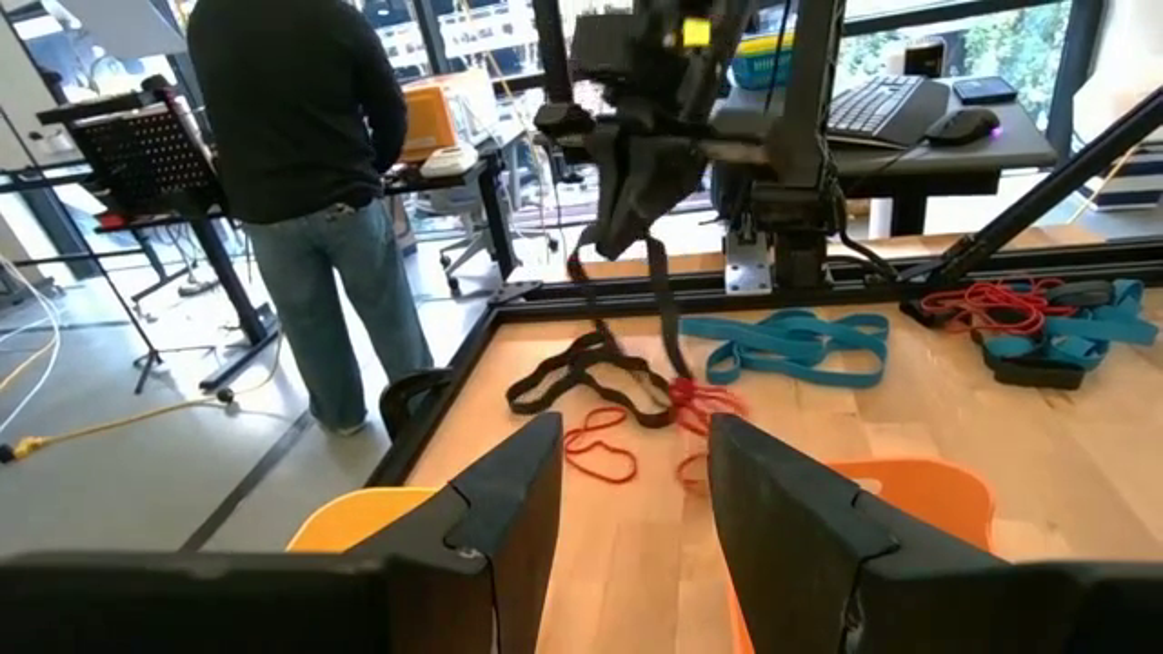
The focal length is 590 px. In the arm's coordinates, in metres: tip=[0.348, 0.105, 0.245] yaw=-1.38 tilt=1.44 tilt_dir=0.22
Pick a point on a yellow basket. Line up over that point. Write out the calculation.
Yellow basket: at (364, 518)
Going straight down, the gripper lands: below the picture
Error right in the picture ≈ -0.191 m
Error up in the picture ≈ 0.191 m
Picture right, in the arm's axes = (cos(yaw), sin(yaw)) = (cos(-1.38), sin(-1.38)) = (0.190, -0.982)
Picture up, in the arm's axes = (-sin(yaw), cos(yaw)) = (0.982, 0.190)
Move = error right * picture right + error up * picture up = -0.191 * (0.190, -0.982) + 0.191 * (0.982, 0.190) = (0.151, 0.224) m
Goal = tip + move = (0.348, 0.105) + (0.151, 0.224) = (0.499, 0.329) m
Length of the move = sqrt(0.151^2 + 0.224^2) = 0.270 m
Lined up already (within 0.02 m)? 0.270 >= 0.02, so no
